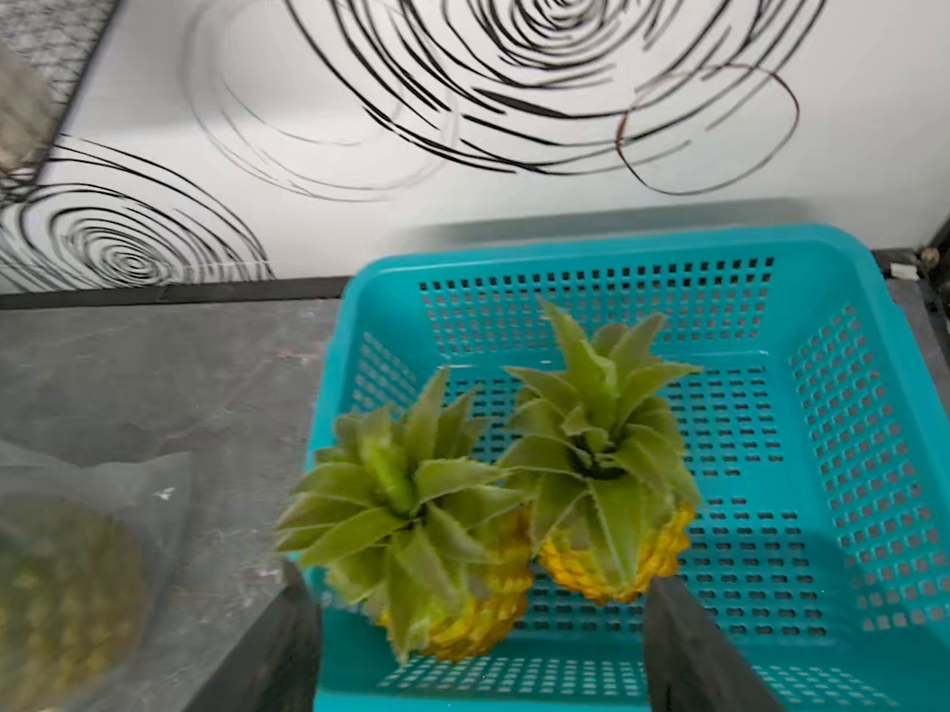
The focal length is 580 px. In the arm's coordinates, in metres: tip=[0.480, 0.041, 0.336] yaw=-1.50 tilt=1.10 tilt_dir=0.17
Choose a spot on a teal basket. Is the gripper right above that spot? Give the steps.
Teal basket: pixel (844, 569)
Where the gripper would land: (573, 688)
Gap right in the picture: about 0.167 m
Gap up in the picture: about 0.061 m
Picture right, in the arm's axes = (cos(yaw), sin(yaw)) = (cos(-1.50), sin(-1.50)) = (0.071, -0.997)
Picture up, in the arm's axes = (-sin(yaw), cos(yaw)) = (0.997, 0.071)
Move = gap right * picture right + gap up * picture up = 0.167 * (0.071, -0.997) + 0.061 * (0.997, 0.071) = (0.073, -0.162) m
Goal = tip + move = (0.480, 0.041) + (0.073, -0.162) = (0.553, -0.121) m
Length of the move = sqrt(0.073^2 + (-0.162)^2) = 0.178 m
Lined up (within 0.02 m)? 0.178 >= 0.02, so no
